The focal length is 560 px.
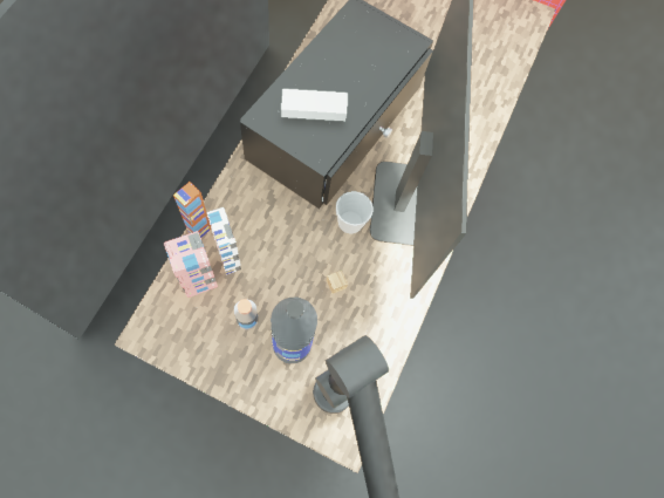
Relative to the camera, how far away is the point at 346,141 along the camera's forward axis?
1.27 m

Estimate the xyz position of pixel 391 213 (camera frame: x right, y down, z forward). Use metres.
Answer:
(0.145, -0.086, 1.389)

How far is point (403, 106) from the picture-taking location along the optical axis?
58.37 inches

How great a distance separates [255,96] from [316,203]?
1.10 metres

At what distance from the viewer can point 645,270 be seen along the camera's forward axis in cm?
216.4

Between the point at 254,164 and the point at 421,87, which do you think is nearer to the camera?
the point at 254,164

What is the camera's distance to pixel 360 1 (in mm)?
1417

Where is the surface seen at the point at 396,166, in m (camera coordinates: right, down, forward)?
(0.162, -0.208, 1.438)

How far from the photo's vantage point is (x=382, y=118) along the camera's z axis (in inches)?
53.06

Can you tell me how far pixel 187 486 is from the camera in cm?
175.4

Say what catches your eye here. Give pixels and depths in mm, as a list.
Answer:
- box (191, 264): 1117 mm
- block (314, 104): 1262 mm
- bottle (293, 329): 1007 mm

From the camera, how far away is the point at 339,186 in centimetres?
137.7

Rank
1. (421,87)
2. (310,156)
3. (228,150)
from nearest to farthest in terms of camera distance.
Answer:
(310,156) → (421,87) → (228,150)

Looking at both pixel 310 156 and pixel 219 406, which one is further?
pixel 219 406

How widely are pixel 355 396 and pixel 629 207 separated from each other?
5.981 ft

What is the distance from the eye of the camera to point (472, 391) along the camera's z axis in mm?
1944

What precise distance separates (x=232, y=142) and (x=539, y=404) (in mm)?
1475

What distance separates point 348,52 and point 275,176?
34.4 cm
